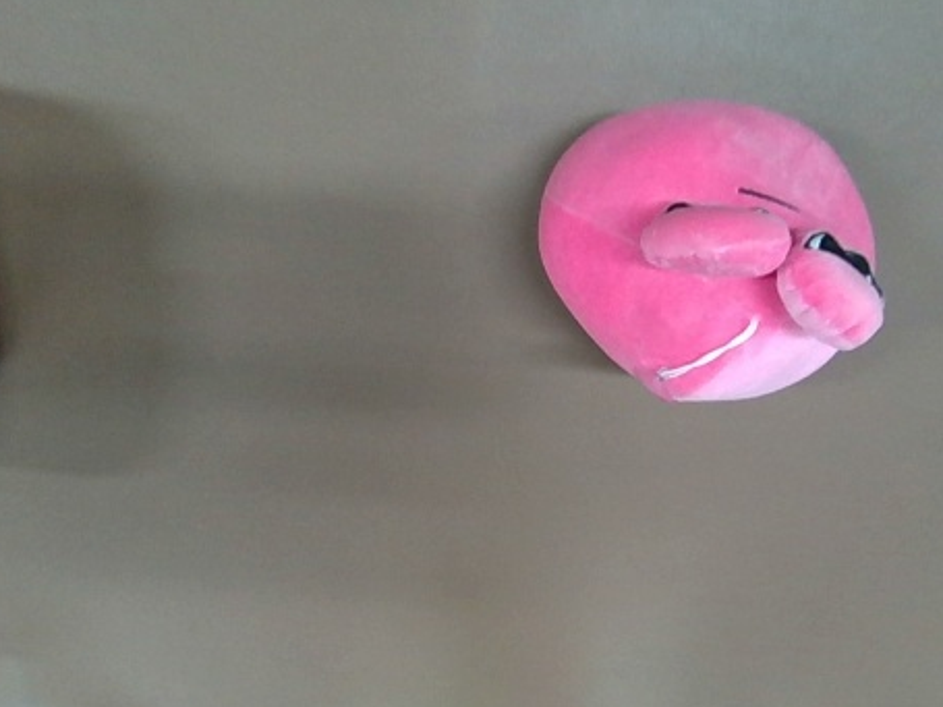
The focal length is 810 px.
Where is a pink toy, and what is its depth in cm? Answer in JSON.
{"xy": [707, 239], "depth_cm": 33.5}
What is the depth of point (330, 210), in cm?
51.1
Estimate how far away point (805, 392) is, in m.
0.557
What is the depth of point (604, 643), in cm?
64.8
